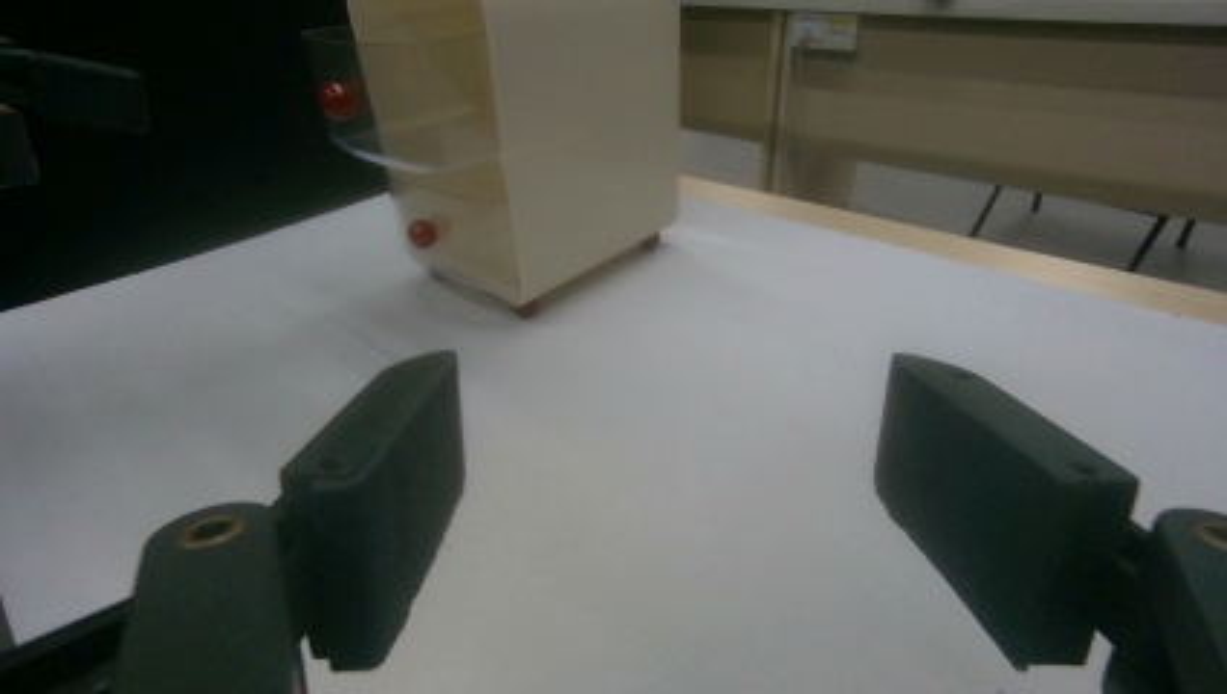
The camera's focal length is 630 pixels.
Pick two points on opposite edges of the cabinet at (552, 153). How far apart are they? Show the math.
Physical size ≈ 20.9 cm
Endpoints: (348, 153), (675, 153)
Apparent size = 675 - 348 = 327 px
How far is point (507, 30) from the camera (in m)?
0.30
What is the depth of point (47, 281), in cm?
78.7
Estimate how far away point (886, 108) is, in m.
1.60
